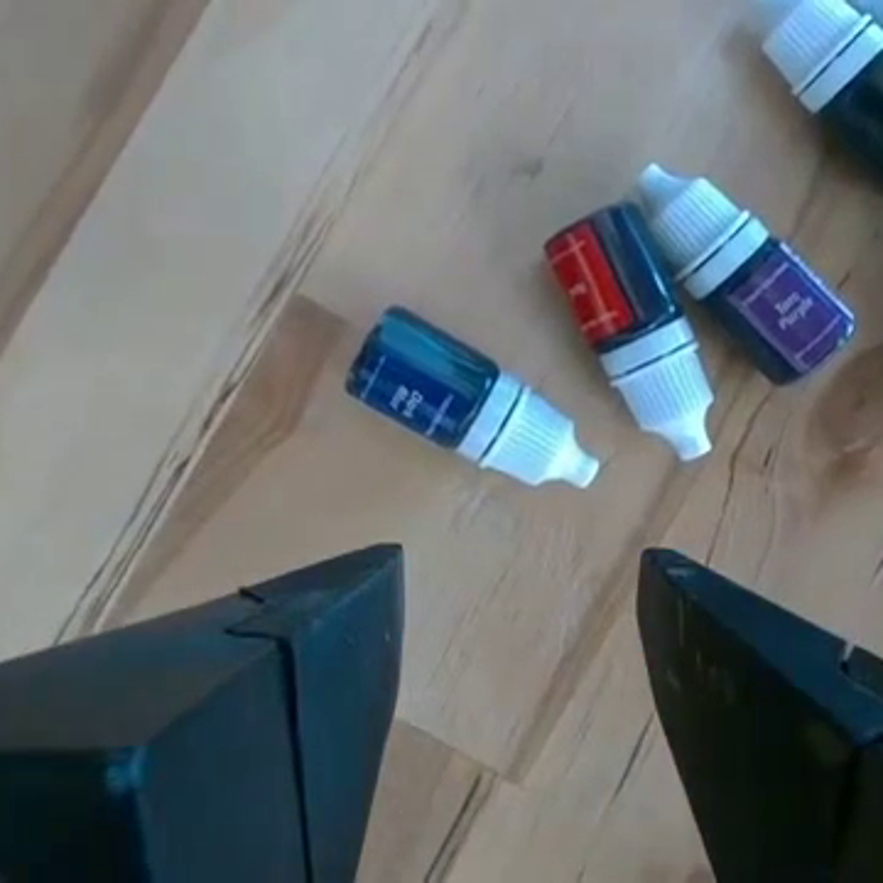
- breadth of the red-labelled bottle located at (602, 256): 16 millimeters
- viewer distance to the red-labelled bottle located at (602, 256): 147 millimeters
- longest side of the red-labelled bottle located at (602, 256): 49 millimeters
